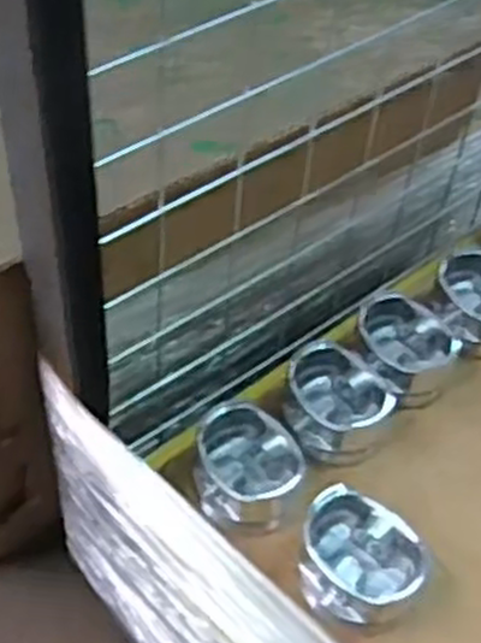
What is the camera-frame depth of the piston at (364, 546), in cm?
58.5
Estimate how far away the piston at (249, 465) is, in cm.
63.2
